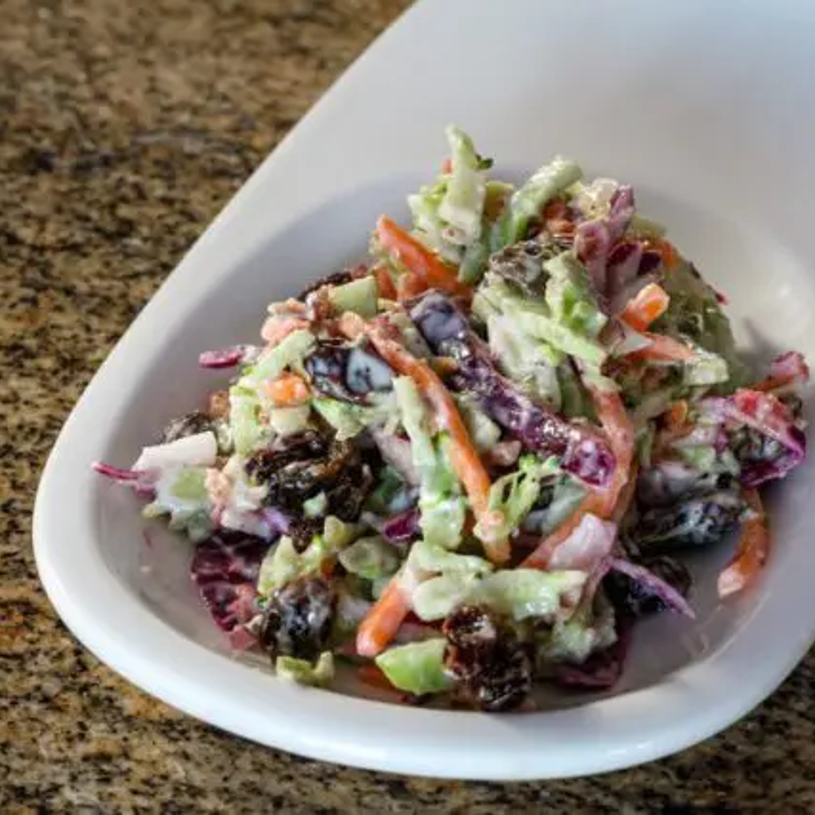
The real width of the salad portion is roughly ten centimetres.
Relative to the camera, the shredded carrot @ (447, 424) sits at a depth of thirty-four centimetres.
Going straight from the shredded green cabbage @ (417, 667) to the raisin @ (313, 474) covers three centimetres.
